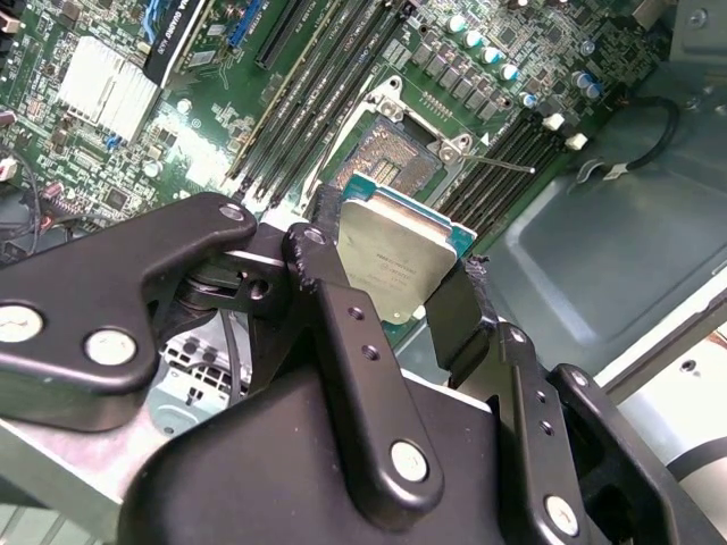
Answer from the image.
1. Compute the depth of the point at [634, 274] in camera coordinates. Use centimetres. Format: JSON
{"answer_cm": 20.0}
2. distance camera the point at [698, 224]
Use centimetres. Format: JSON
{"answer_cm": 18.7}
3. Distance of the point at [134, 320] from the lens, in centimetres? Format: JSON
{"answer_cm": 6.7}
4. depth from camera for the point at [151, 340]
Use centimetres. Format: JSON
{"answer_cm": 6.5}
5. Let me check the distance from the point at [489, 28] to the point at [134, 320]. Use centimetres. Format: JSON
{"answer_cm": 25.5}
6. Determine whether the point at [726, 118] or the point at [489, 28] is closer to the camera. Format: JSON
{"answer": "point at [726, 118]"}
